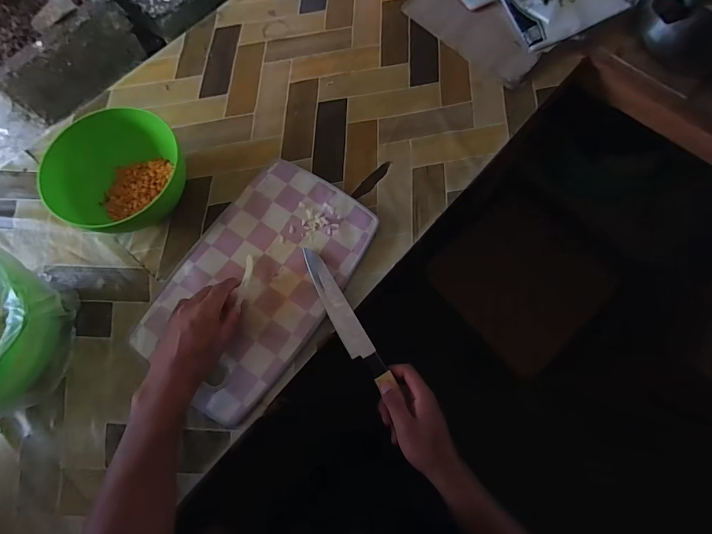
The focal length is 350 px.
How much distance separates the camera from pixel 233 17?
0.674 m

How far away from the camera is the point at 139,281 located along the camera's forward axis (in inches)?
20.55

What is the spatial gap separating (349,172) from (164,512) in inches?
19.47

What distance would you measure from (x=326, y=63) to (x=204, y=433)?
628mm

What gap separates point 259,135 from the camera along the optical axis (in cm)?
59.9

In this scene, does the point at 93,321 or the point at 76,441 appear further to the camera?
the point at 93,321

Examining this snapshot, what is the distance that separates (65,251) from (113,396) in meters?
0.239

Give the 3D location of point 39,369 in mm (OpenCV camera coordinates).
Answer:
(-396, 128, 442)

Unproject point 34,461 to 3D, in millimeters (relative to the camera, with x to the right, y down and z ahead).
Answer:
(-404, 245, 444)

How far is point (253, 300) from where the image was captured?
0.494m

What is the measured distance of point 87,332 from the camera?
50.0 cm

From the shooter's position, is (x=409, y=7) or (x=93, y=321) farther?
(x=409, y=7)

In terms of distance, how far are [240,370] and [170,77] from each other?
540 mm

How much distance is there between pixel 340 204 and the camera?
53.4 cm

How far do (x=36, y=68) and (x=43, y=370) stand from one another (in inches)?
73.76

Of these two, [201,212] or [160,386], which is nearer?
[160,386]

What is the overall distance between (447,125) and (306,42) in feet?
1.028

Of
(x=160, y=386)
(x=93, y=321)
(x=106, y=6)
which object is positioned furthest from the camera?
(x=106, y=6)

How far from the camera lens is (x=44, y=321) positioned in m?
0.432

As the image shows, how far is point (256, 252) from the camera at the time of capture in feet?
1.721

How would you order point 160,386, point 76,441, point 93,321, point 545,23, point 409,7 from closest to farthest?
point 160,386 < point 76,441 < point 93,321 < point 545,23 < point 409,7

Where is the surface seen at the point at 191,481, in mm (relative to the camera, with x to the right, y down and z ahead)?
(-206, 269, 442)

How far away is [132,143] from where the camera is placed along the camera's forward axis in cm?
55.5
